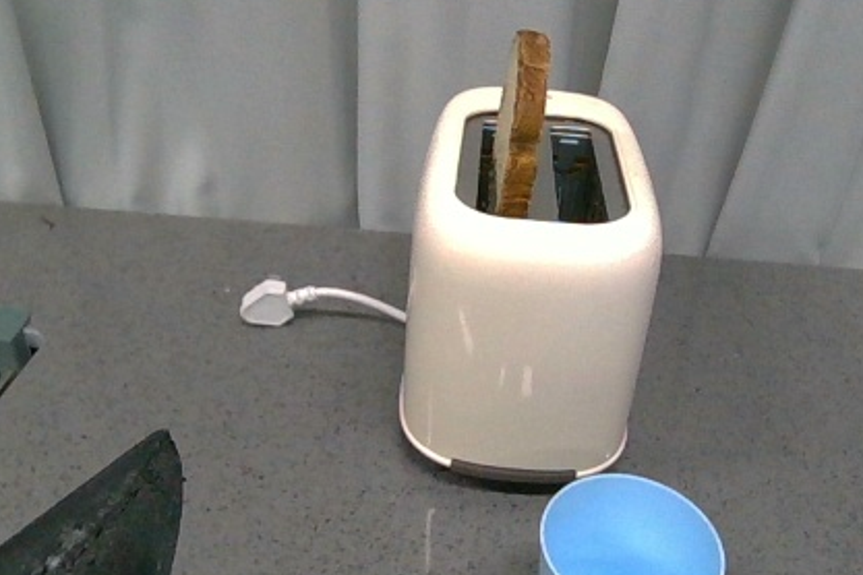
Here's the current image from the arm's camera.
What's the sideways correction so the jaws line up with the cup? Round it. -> 8 centimeters right
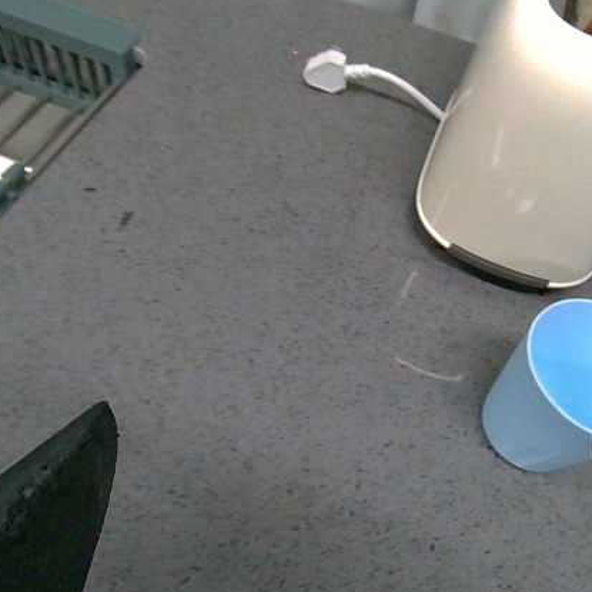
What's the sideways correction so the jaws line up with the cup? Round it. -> 15 centimeters right
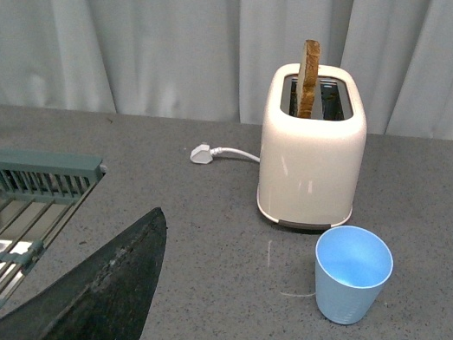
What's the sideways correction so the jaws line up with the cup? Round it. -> 8 centimeters right
